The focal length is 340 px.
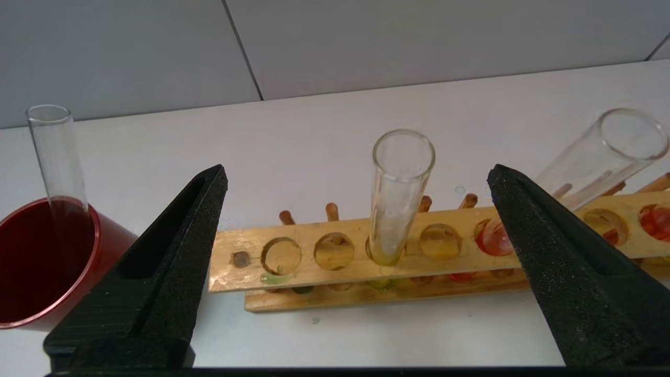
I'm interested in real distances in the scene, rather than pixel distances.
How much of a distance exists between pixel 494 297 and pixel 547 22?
25.0 cm

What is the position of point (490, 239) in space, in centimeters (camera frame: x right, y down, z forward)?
(8.6, 2.9, 18.2)

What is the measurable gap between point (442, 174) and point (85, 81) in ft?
1.186

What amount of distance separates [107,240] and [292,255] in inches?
4.73

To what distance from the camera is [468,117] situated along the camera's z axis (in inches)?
13.39

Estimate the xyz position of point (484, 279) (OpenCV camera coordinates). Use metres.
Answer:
(0.113, 0.069, 0.248)

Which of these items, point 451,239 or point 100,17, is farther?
point 100,17

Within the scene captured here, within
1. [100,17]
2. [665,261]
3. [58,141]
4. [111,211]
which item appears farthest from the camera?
[111,211]

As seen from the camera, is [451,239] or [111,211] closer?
[451,239]

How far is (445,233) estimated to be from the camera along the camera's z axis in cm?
19.6

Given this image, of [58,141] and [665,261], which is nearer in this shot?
[58,141]

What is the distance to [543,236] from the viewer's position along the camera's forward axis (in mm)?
89

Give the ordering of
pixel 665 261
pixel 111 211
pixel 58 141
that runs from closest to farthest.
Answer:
pixel 58 141
pixel 665 261
pixel 111 211

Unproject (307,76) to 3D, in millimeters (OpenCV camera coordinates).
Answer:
(-25, -112, 345)

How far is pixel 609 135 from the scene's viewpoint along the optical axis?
0.106 m

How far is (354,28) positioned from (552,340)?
291 millimetres

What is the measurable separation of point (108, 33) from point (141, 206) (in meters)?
0.155

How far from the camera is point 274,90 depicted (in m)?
0.361

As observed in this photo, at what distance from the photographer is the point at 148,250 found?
3.23 inches

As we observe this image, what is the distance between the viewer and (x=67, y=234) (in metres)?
0.209

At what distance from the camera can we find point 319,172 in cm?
32.3

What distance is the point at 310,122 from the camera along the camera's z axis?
0.355 meters

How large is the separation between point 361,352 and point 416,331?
0.141 ft
